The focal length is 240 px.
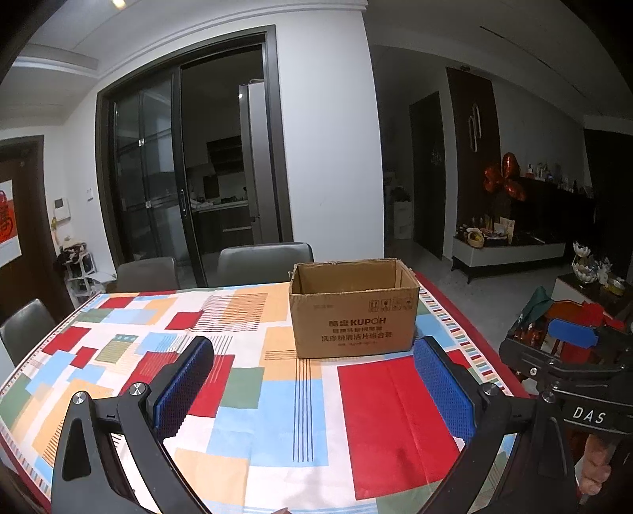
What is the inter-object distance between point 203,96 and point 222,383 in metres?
3.794

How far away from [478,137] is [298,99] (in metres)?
1.938

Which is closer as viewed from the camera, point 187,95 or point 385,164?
point 187,95

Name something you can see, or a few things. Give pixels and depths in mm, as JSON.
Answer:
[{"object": "counter", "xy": [253, 399], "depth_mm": 374}]

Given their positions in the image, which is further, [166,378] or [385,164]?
[385,164]

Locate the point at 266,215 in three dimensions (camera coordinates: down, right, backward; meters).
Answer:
(-0.375, -0.327, -1.661)

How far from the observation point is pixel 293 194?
4.747 feet

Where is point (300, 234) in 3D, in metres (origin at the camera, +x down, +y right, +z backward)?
(-0.222, -0.081, -1.546)

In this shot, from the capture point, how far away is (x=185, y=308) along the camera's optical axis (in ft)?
2.259

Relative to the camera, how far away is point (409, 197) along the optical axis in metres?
3.470

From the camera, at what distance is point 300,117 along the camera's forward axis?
1262mm

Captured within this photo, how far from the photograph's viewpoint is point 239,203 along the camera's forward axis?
327.6 cm

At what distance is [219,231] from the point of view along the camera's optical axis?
3.451 metres

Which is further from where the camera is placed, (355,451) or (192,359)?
(355,451)

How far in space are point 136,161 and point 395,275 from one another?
6.436 ft

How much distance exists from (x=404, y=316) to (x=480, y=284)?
2.270 metres

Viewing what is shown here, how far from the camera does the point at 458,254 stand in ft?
7.410

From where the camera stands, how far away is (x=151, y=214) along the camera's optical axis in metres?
1.547
